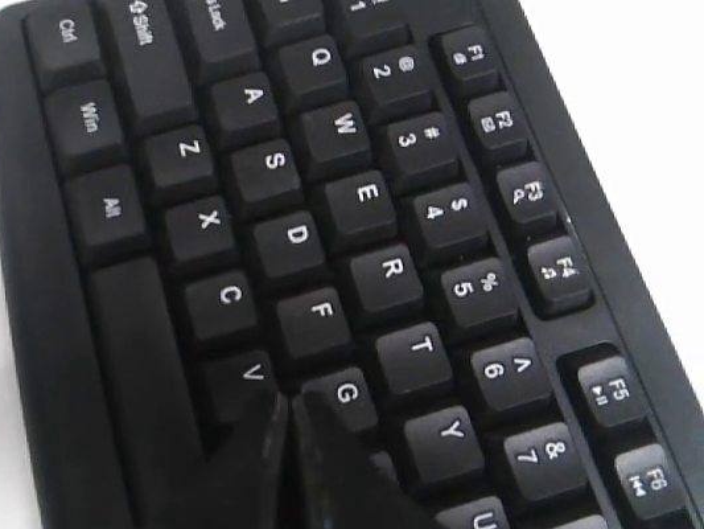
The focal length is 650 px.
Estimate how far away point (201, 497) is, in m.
0.08
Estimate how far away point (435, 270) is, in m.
0.15
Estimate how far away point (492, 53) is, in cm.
16.3
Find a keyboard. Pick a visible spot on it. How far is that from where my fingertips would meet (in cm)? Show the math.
Where the fingertips would meet: at (289, 474), depth ≈ 12.0 cm
Keyboard: at (336, 197), depth ≈ 15.4 cm
Forward = object depth - fingertip depth = 15.4 - 12.0 = 3.4 cm
Right of the fingertips ≈ 1.2 cm
Down from the fingertips ≈ -5.6 cm
Total distance = √(forward² + right² + down²) = √(3.4² + 1.2² + (-5.6)²) = 6.7 cm
